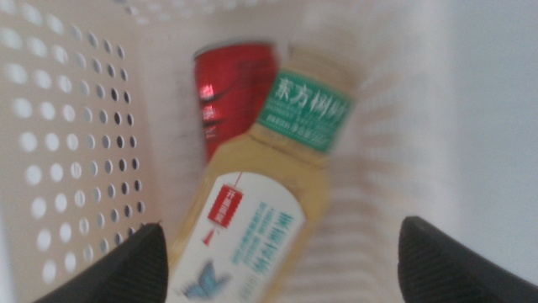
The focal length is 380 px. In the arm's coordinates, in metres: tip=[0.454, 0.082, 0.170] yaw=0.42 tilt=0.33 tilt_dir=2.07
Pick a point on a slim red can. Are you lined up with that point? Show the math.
Slim red can: pixel (227, 93)
Where the gripper would land: (281, 210)
Gap right in the picture ≈ -0.032 m
Gap up in the picture ≈ 0.065 m
Picture right, in the arm's axes = (cos(yaw), sin(yaw)) = (cos(0.42), sin(0.42)) = (0.913, 0.408)
Picture up, in the arm's axes = (-sin(yaw), cos(yaw)) = (-0.408, 0.913)
Move = gap right × picture right + gap up × picture up = -0.032 × (0.913, 0.408) + 0.065 × (-0.408, 0.913) = (-0.056, 0.046) m
Target = tip + move = (0.454, 0.082) + (-0.056, 0.046) = (0.398, 0.128) m
Length of the move = √((-0.056)² + 0.046²) = 0.072 m
Lined up (within 0.02 m)? 0.072 ≥ 0.02, so no
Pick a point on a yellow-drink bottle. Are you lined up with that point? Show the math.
Yellow-drink bottle: pixel (261, 209)
Where the gripper would land: (281, 210)
Gap right in the picture ≈ -0.009 m
Gap up in the picture ≈ 0.001 m
Picture right, in the arm's axes = (cos(yaw), sin(yaw)) = (cos(0.42), sin(0.42)) = (0.913, 0.408)
Picture up, in the arm's axes = (-sin(yaw), cos(yaw)) = (-0.408, 0.913)
Move = gap right × picture right + gap up × picture up = -0.009 × (0.913, 0.408) + 0.001 × (-0.408, 0.913) = (-0.009, -0.003) m
Target = tip + move = (0.454, 0.082) + (-0.009, -0.003) = (0.445, 0.079) m
Length of the move = √((-0.009)² + (-0.003)²) = 0.009 m
Lined up (within 0.02 m)? 0.009 < 0.02, so yes
